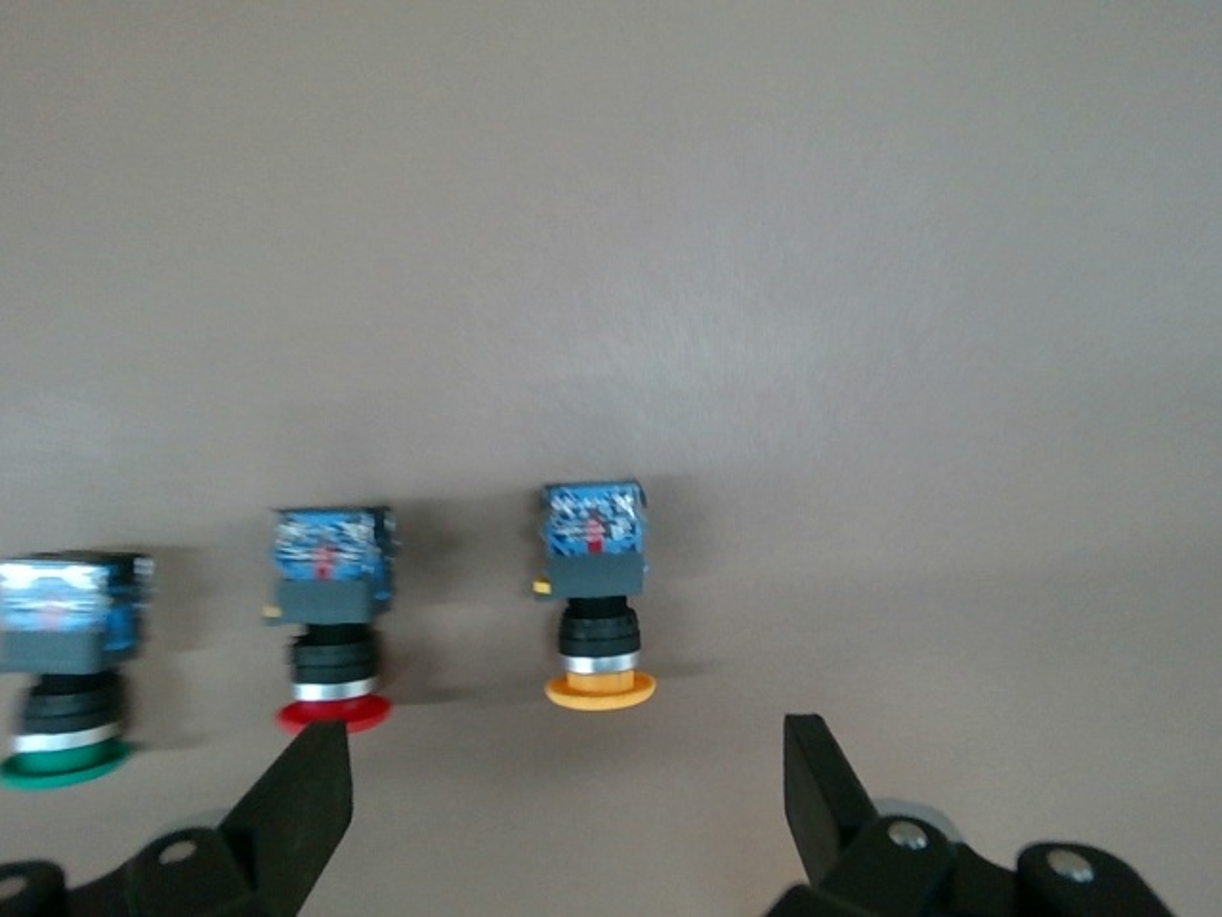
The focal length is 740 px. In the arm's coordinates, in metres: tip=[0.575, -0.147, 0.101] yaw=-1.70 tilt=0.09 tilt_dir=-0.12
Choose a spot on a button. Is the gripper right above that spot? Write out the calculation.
Button: pixel (596, 595)
Spot straight below the gripper: (583, 620)
Gap right in the picture ≈ 0.005 m
Gap up in the picture ≈ 0.010 m
Picture right, in the arm's axes = (cos(yaw), sin(yaw)) = (cos(-1.70), sin(-1.70)) = (-0.129, -0.992)
Picture up, in the arm's axes = (-sin(yaw), cos(yaw)) = (0.992, -0.129)
Move = gap right * picture right + gap up * picture up = 0.005 * (-0.129, -0.992) + 0.010 * (0.992, -0.129) = (0.009, -0.006) m
Goal = tip + move = (0.575, -0.147) + (0.009, -0.006) = (0.584, -0.153) m
Distance to move = sqrt(0.009^2 + (-0.006)^2) = 0.011 m
Lined up (within 0.02 m)? 0.011 < 0.02, so yes
